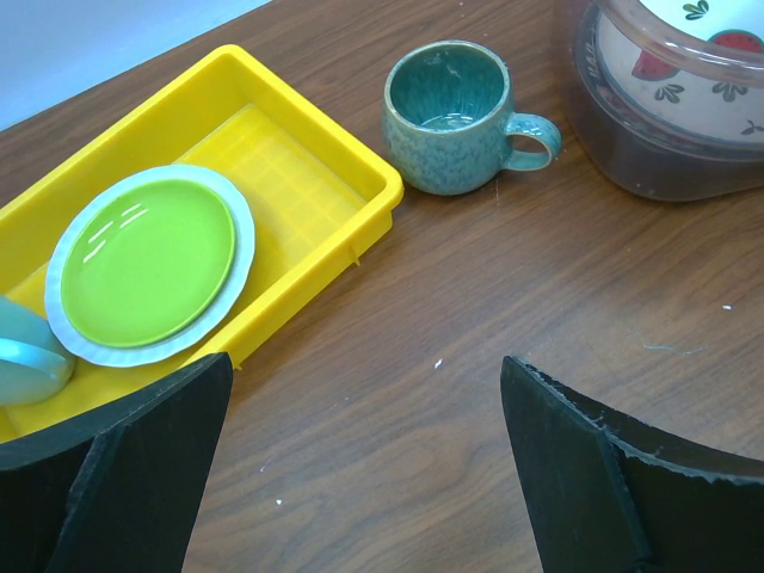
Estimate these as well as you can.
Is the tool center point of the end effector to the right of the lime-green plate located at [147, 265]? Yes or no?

yes

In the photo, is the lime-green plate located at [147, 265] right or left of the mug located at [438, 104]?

left

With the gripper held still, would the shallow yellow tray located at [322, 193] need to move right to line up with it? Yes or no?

yes

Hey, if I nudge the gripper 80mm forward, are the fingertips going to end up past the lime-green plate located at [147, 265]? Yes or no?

no

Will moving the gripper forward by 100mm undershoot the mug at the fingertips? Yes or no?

yes

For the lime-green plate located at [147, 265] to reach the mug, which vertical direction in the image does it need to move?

up

